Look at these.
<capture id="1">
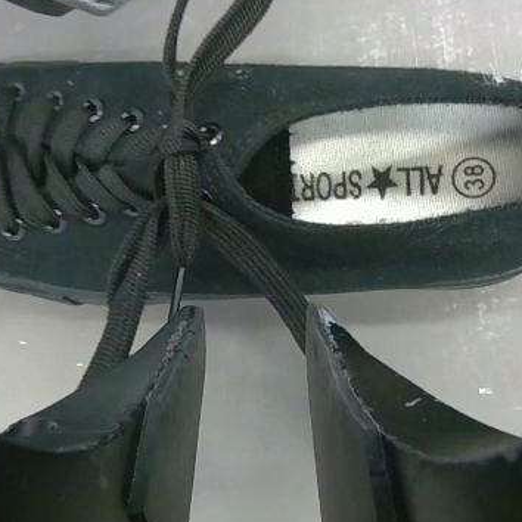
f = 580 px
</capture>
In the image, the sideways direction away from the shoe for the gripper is left.
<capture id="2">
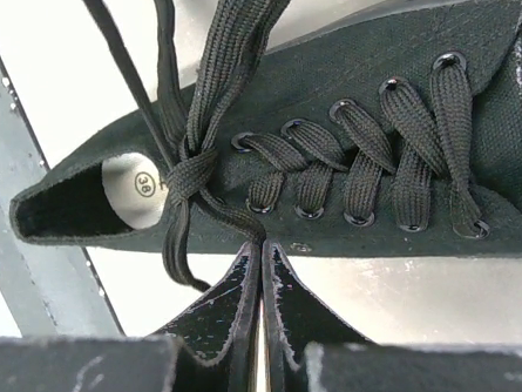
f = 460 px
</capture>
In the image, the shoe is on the right.
